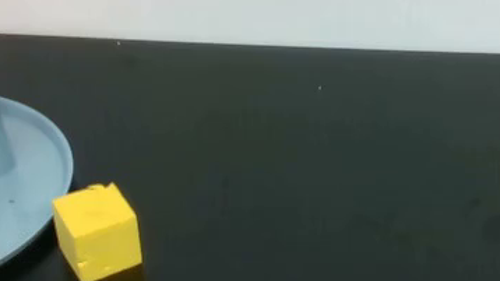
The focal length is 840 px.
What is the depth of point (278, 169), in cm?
44.9
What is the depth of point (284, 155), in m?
0.46
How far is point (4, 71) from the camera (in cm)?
49.6
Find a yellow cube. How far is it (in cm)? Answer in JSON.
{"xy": [97, 225], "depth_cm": 36.8}
